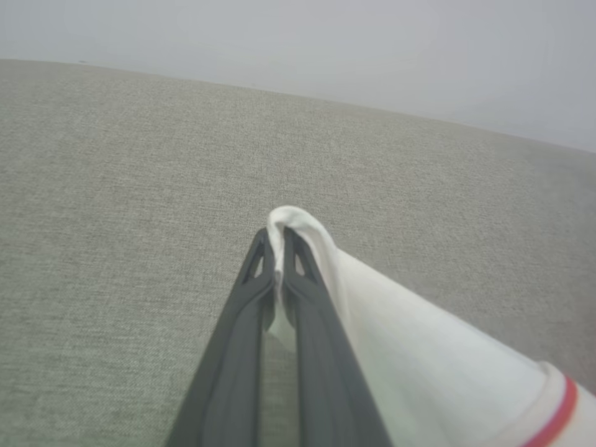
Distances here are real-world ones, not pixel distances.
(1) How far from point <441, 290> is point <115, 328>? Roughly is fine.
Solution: 17 centimeters
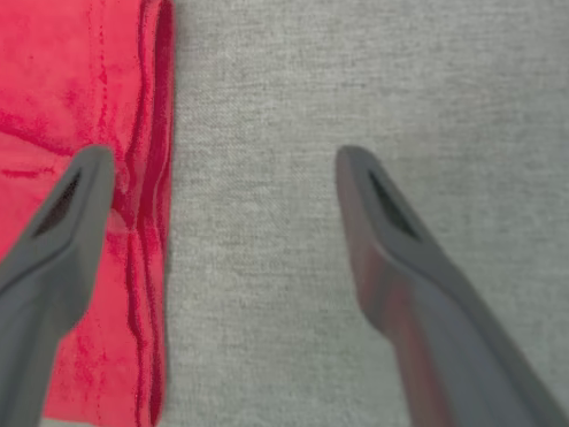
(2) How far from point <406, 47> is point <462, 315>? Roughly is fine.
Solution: 12 centimeters
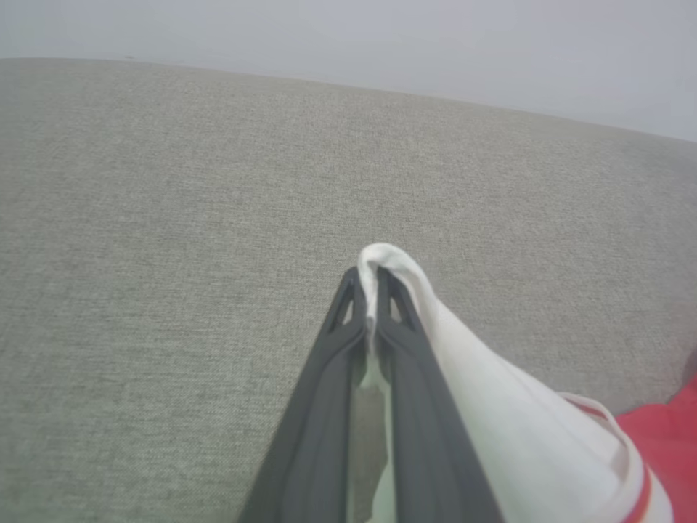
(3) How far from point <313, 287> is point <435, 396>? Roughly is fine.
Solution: 13 centimeters
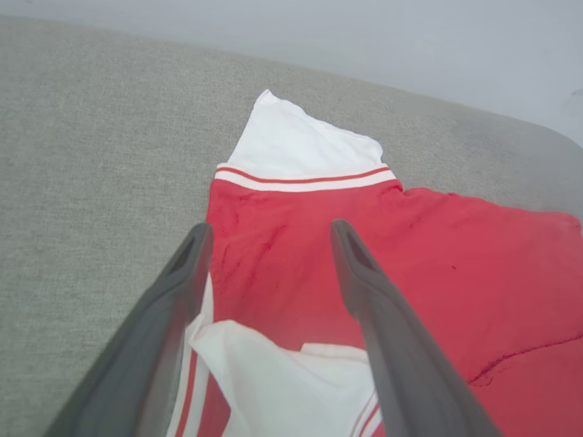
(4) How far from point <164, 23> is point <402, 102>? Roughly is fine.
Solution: 39 centimeters
